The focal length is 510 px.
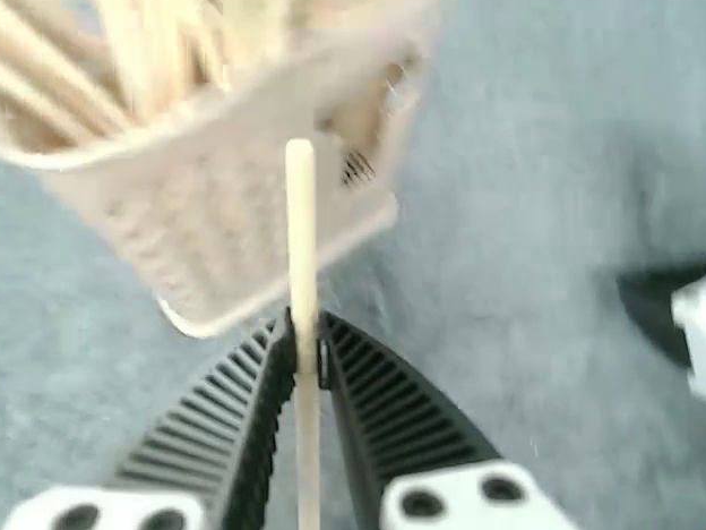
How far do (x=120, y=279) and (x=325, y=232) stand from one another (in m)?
0.117

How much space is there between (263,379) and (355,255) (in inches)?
7.55

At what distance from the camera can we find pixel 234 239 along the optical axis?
0.202 m

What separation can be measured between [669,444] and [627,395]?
0.029m

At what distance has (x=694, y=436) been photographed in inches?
10.15

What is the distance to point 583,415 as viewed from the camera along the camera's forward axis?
26.0cm

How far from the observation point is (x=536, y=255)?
295 mm

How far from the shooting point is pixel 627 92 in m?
0.339

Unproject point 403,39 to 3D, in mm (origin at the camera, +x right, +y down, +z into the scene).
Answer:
(16, -73, 167)

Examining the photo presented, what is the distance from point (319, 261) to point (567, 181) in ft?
0.524

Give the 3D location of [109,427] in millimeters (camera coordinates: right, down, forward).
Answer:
(-119, 79, 250)

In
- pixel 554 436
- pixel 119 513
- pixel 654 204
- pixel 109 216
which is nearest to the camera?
pixel 119 513

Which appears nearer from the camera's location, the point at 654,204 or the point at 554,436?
the point at 554,436

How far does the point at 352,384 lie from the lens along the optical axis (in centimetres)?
10.4

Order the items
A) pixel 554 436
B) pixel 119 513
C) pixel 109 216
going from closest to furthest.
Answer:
pixel 119 513
pixel 109 216
pixel 554 436

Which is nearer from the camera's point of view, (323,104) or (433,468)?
(433,468)

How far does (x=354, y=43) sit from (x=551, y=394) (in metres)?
0.200

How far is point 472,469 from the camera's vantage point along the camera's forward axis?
7.7 cm

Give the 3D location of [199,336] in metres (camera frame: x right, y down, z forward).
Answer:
(-0.080, 0.037, 0.266)

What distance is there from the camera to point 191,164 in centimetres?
14.9

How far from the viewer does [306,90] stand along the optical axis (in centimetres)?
15.6

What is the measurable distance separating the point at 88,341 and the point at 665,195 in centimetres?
34.0

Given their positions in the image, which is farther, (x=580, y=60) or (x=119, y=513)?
(x=580, y=60)
